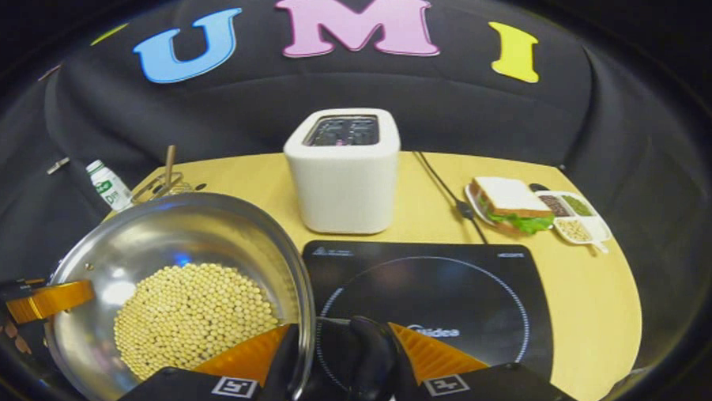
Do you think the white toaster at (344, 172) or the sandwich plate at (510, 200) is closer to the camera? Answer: white toaster
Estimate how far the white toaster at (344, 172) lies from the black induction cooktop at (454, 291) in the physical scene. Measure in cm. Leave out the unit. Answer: 17.0
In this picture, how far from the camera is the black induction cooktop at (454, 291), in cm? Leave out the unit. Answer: 19.8
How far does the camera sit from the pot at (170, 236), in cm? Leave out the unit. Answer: 18.5
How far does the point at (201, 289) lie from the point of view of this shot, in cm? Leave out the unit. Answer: 16.8
